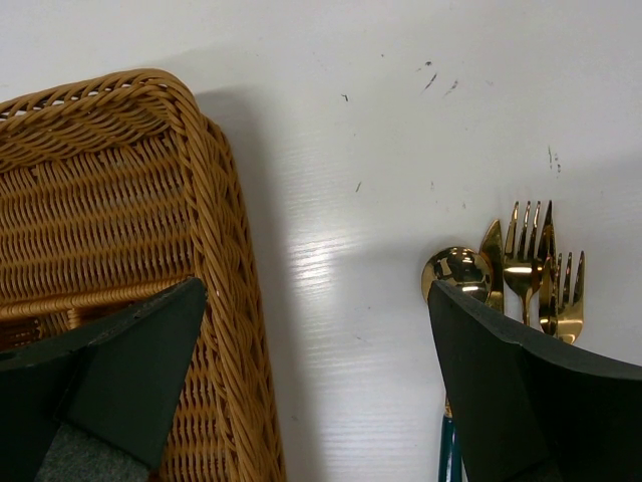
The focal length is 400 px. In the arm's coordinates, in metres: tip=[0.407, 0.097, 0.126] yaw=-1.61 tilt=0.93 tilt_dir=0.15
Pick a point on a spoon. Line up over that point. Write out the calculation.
Spoon: pixel (455, 265)
Spot straight below the gripper: (363, 274)
Error right in the image: about 0.056 m
Error up in the image: about 0.007 m
Image right, in the arm's axes = (cos(yaw), sin(yaw)) = (cos(-1.61), sin(-1.61)) = (-0.039, -0.999)
Image up, in the arm's axes = (-sin(yaw), cos(yaw)) = (0.999, -0.039)
Move = error right * image right + error up * image up = 0.056 * (-0.039, -0.999) + 0.007 * (0.999, -0.039) = (0.005, -0.056) m
Target = tip + move = (0.407, 0.097) + (0.005, -0.056) = (0.412, 0.041) m
Length of the move = sqrt(0.005^2 + (-0.056)^2) = 0.056 m
Already lined up (within 0.02 m)? 0.056 >= 0.02, so no
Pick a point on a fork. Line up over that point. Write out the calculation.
Fork: pixel (523, 265)
Spot straight below the gripper: (363, 274)
Error right in the image: about 0.095 m
Error up in the image: about 0.008 m
Image right, in the arm's axes = (cos(yaw), sin(yaw)) = (cos(-1.61), sin(-1.61)) = (-0.039, -0.999)
Image up, in the arm's axes = (-sin(yaw), cos(yaw)) = (0.999, -0.039)
Move = error right * image right + error up * image up = 0.095 * (-0.039, -0.999) + 0.008 * (0.999, -0.039) = (0.004, -0.095) m
Target = tip + move = (0.407, 0.097) + (0.004, -0.095) = (0.411, 0.002) m
Length of the move = sqrt(0.004^2 + (-0.095)^2) = 0.095 m
Already lined up (within 0.02 m)? 0.095 >= 0.02, so no
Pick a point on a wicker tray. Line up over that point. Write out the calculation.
Wicker tray: pixel (121, 200)
Spot straight below the gripper: (363, 274)
Error right in the image: about -0.176 m
Error up in the image: about 0.052 m
Image right, in the arm's axes = (cos(yaw), sin(yaw)) = (cos(-1.61), sin(-1.61)) = (-0.039, -0.999)
Image up, in the arm's axes = (-sin(yaw), cos(yaw)) = (0.999, -0.039)
Move = error right * image right + error up * image up = -0.176 * (-0.039, -0.999) + 0.052 * (0.999, -0.039) = (0.059, 0.174) m
Target = tip + move = (0.407, 0.097) + (0.059, 0.174) = (0.466, 0.271) m
Length of the move = sqrt(0.059^2 + 0.174^2) = 0.184 m
Already lined up (within 0.02 m)? 0.184 >= 0.02, so no
